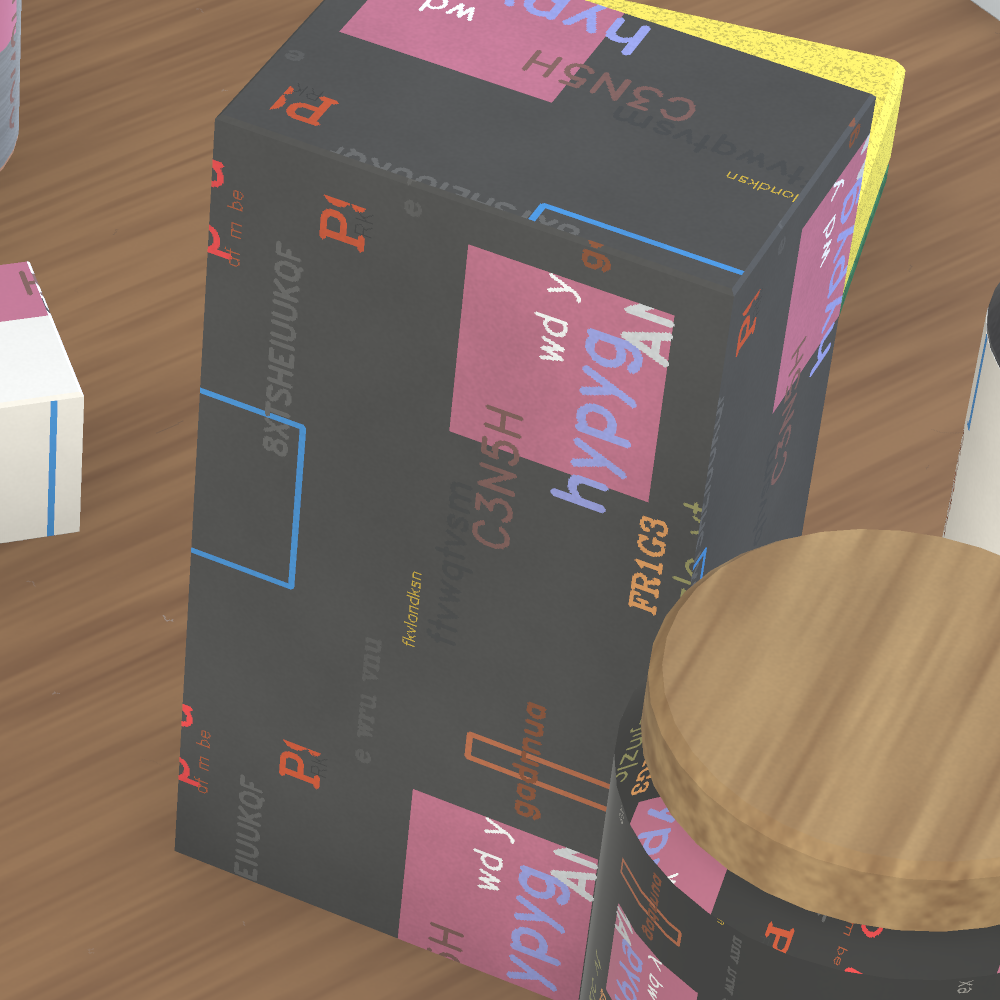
The real-world distance between the box at 486,439 and pixel 25,308 is approximately 189 mm.
Pixel 252,629 lies at a distance from pixel 763,345 of about 120 mm.
Pixel 761,281 and pixel 594,831 sit about 122 mm from each other.
Looking through the camera, the box at 486,439 is about 777 mm away.
As far as I can tell, pixel 25,308 is 938 mm from the camera.
The distance from the camera to pixel 794,703 comes out to 706 mm.
As the crow flies, pixel 794,703 to pixel 300,705 is 153 mm.
As far as I can tell, pixel 252,629 is 829 mm from the camera.
